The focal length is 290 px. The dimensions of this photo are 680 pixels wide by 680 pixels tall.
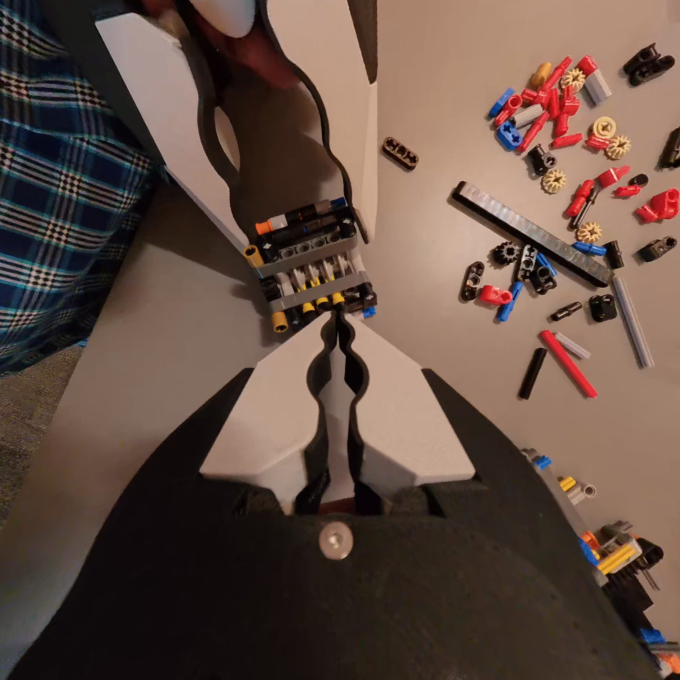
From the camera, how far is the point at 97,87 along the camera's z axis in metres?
0.10

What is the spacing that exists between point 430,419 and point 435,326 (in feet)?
0.35

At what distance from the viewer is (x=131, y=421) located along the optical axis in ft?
0.57

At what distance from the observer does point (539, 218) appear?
17.2 cm

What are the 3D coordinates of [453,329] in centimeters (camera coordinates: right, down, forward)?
(6.8, -0.6, 17.3)

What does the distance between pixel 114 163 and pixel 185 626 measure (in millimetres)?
159

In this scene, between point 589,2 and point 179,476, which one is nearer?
point 179,476

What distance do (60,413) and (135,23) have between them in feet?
0.63

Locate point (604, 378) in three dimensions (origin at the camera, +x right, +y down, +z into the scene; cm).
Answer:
(15.7, 2.3, 17.2)

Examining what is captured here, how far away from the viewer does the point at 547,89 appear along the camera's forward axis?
0.541 feet

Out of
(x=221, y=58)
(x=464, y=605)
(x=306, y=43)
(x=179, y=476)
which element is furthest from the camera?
(x=221, y=58)

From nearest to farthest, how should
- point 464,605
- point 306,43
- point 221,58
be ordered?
point 464,605
point 306,43
point 221,58

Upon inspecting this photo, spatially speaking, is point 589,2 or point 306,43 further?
point 589,2

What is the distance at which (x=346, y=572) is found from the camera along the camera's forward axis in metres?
0.05

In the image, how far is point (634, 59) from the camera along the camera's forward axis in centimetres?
16.4

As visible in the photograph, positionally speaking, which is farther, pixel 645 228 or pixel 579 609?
pixel 645 228

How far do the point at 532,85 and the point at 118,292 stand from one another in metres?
0.27

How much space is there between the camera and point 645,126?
0.560 ft

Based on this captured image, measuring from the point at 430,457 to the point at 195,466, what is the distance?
5.3cm

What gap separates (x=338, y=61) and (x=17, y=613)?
329 mm

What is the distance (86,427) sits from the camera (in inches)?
6.78

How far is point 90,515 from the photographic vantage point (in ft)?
0.57

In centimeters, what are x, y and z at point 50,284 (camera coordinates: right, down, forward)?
(-12.5, -2.4, 12.6)
